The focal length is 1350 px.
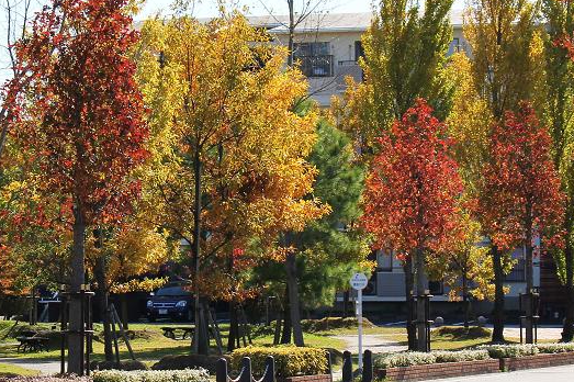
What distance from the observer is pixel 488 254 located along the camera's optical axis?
188 feet

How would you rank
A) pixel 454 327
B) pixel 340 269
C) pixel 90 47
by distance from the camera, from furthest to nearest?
pixel 454 327 → pixel 340 269 → pixel 90 47

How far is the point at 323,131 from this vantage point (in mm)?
45378

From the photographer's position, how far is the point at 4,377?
69.7 feet

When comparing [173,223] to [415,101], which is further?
[415,101]

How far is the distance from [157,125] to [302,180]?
5.61m

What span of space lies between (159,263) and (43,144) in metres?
14.0

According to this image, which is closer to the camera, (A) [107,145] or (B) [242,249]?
(A) [107,145]

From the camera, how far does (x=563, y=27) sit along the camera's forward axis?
52.5 m

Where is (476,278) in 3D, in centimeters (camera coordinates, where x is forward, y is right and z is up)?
(5744, 797, -368)

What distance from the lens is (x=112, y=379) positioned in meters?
22.7

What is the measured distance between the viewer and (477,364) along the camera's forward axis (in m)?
36.2

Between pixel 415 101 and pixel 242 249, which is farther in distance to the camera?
pixel 415 101

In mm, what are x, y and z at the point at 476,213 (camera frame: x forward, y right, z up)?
(48546, 6731, -801)

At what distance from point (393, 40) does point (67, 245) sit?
1411 centimetres

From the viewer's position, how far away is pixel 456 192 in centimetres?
4327

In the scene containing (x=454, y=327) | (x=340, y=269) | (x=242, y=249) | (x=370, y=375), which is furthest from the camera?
(x=454, y=327)

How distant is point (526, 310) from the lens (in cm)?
4858

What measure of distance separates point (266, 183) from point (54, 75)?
10782 millimetres

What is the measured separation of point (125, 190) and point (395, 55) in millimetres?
22611

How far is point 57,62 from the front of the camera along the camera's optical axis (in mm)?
25096

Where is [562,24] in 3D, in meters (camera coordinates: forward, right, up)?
(52.93, 10.60, 6.42)

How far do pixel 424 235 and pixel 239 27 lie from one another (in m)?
8.54
